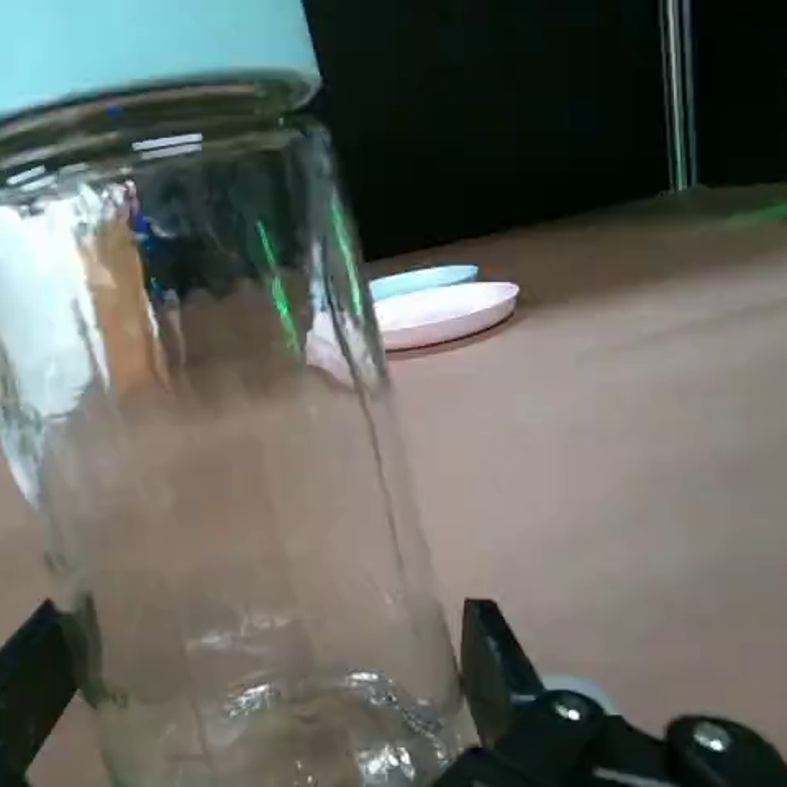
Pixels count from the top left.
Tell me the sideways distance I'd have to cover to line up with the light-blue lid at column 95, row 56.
Left: 2.2 centimetres
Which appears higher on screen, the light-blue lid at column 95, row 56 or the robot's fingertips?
The light-blue lid at column 95, row 56
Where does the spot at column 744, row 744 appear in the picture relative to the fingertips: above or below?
Below
